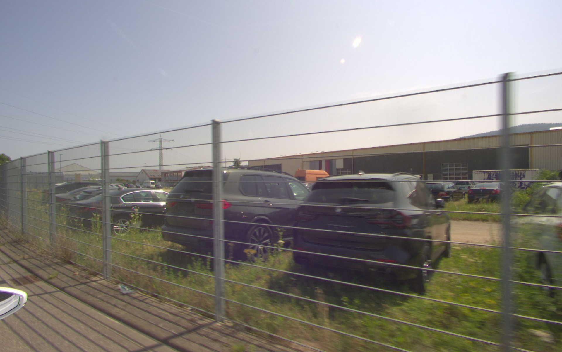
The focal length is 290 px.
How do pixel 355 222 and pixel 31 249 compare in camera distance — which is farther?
pixel 31 249

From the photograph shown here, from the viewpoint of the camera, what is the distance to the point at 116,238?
6937mm

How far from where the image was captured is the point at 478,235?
9723mm

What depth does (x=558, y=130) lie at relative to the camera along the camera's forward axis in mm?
40271

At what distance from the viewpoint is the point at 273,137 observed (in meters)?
2.68

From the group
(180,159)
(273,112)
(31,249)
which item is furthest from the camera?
(31,249)

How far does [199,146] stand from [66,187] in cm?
380

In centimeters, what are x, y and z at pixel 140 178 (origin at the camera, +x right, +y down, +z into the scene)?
(-186, -3, 379)

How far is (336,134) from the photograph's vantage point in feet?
7.64

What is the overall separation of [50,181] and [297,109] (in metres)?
6.00

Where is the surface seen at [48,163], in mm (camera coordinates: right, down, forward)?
(-4943, -359, 6094)

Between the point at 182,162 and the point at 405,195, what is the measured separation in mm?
2467

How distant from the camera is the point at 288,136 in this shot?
257 centimetres

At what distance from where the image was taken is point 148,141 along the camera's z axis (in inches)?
142

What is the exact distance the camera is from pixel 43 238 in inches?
248

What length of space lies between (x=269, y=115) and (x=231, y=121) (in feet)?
1.62

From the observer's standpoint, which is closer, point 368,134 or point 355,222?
point 368,134

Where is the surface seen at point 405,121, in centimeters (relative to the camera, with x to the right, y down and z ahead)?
(88, -41, 205)

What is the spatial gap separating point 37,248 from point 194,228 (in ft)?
13.6

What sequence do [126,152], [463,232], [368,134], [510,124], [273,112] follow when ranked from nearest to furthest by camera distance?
[510,124]
[368,134]
[273,112]
[126,152]
[463,232]

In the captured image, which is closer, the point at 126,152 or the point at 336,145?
the point at 336,145

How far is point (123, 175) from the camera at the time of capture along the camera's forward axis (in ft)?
13.7

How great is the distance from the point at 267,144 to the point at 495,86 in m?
1.72
